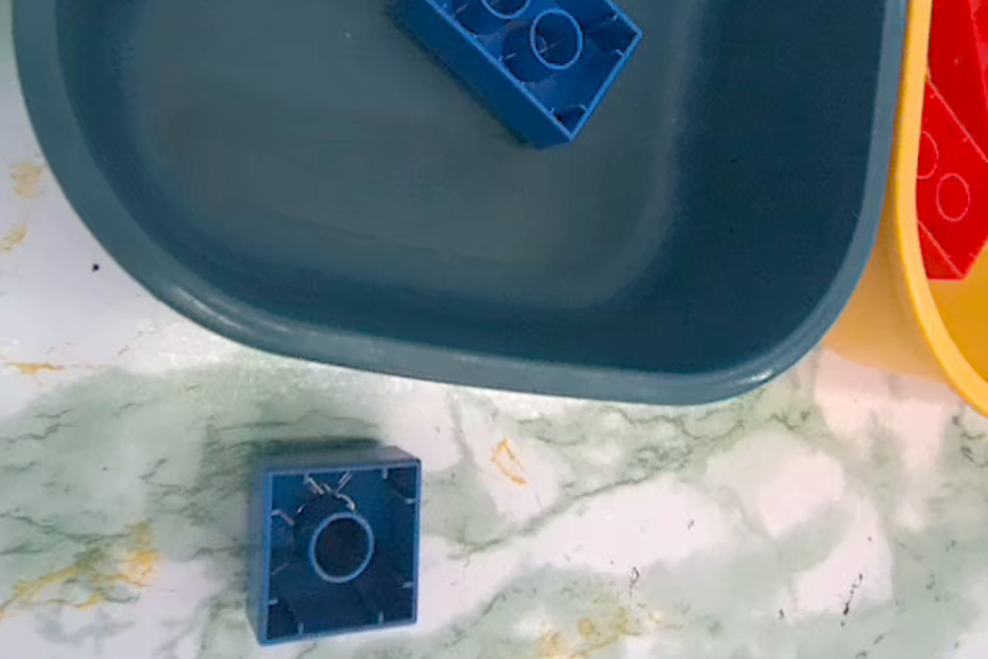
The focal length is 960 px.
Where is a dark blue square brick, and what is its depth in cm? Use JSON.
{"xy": [334, 539], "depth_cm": 20.1}
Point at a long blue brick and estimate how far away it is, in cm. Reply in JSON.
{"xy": [516, 16], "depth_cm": 21.4}
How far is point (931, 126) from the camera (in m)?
0.270
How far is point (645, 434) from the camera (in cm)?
25.2
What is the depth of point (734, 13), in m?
0.250
